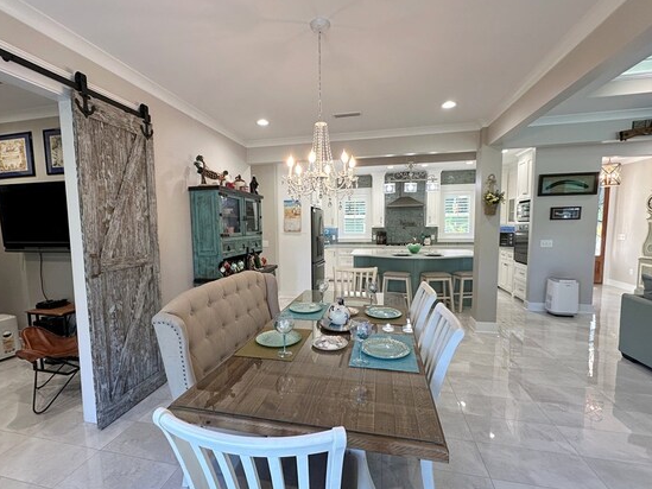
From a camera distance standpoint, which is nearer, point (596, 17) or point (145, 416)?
point (596, 17)

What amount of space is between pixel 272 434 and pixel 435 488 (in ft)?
3.94

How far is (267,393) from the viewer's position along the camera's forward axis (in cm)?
130

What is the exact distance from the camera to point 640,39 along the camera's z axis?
1.79 meters

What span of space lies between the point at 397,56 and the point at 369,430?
2514mm

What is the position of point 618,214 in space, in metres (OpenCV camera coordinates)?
(6.25, -0.64, 7.16)

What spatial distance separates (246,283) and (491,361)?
2.72 meters

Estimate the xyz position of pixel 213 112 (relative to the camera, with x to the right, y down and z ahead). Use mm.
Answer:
(-1279, -1488, 3553)

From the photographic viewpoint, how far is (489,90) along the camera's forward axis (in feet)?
10.4

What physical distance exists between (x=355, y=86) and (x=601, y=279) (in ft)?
25.9

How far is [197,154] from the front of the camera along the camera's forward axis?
3.58 meters

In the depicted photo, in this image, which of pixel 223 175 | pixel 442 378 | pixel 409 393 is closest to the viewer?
pixel 409 393

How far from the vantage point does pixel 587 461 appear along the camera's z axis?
198cm

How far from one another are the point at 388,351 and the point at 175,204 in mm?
2592

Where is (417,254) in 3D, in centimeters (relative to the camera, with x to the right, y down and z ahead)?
(160, 18, 570)

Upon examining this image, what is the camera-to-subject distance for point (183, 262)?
331 cm

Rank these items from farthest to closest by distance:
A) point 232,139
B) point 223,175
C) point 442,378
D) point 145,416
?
point 232,139, point 223,175, point 145,416, point 442,378

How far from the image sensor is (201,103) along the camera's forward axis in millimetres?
3298

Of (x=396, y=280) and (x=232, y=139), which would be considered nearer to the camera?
(x=232, y=139)

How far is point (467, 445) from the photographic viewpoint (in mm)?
2104

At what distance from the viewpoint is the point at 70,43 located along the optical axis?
2.06 meters

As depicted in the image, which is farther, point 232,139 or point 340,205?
point 340,205

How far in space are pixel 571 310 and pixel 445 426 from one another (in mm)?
3937
